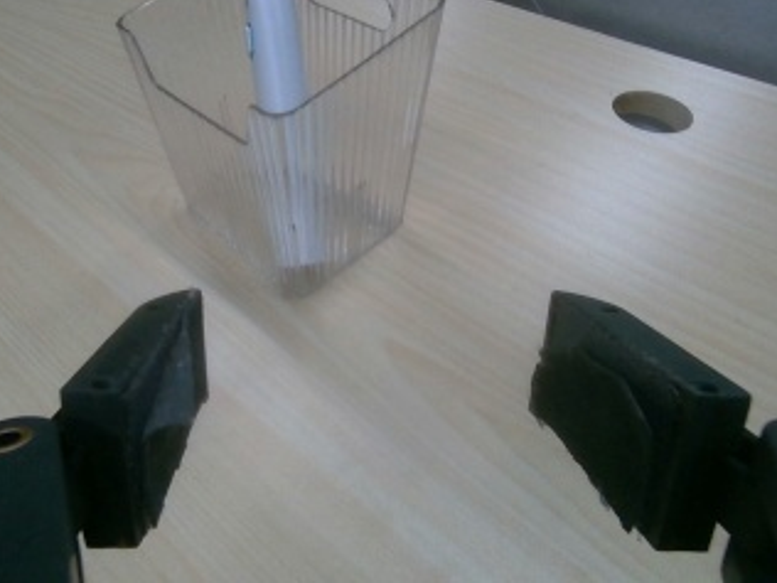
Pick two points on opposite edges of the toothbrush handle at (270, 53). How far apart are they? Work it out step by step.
Actual size ≈ 1.9 cm
Opposite edges: (252, 55), (301, 50)
Size in pixels = sqrt((301 - 252)^2 + (55 - 50)^2) = 49 px
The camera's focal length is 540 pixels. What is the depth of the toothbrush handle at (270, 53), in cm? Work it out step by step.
Depth = focal length * actual size / size in pixels = 540 * 1.9 / 49 = 20.9 cm
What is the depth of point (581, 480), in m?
0.206
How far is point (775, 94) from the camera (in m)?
0.364
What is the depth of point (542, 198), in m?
0.303
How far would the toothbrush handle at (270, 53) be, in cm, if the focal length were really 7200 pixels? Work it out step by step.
Depth = focal length * actual size / size in pixels = 7200 * 1.9 / 49 = 279.2 cm
